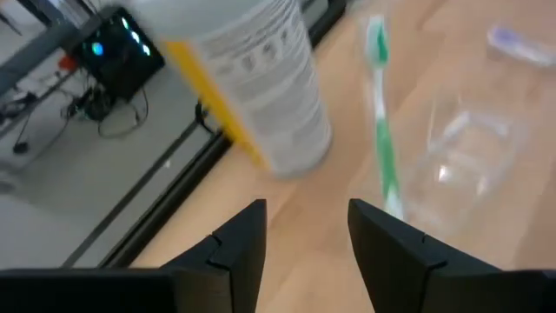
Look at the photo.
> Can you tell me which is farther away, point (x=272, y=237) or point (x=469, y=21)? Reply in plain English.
Of point (x=272, y=237) and point (x=469, y=21), the one sitting further away is point (x=469, y=21).
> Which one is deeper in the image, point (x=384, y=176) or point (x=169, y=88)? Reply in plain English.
Depth comparison of point (x=169, y=88) and point (x=384, y=176): the farther is point (x=169, y=88).
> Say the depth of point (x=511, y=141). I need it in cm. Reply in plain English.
From the look of it, point (x=511, y=141) is 25.7 cm from the camera.
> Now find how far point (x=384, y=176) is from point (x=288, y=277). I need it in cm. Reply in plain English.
Point (x=384, y=176) lies at a distance from point (x=288, y=277) of about 13.0 cm.
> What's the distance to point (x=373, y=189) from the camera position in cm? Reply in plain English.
Relative to the camera, point (x=373, y=189) sits at a depth of 27.6 cm.
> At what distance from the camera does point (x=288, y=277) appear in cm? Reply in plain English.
Seen from the camera, point (x=288, y=277) lies at a depth of 25.6 cm.
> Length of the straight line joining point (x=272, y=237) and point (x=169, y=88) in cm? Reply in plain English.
Between point (x=272, y=237) and point (x=169, y=88), the distance is 199.3 cm.
